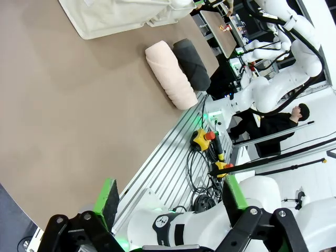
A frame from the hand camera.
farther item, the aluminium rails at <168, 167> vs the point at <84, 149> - The aluminium rails at <168, 167>.
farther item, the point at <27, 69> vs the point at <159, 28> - The point at <159, 28>.
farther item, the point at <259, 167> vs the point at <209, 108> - The point at <209, 108>.
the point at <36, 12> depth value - 11.2 inches.
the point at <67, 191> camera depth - 10.8 inches.
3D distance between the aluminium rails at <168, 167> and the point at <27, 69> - 22.4 inches.
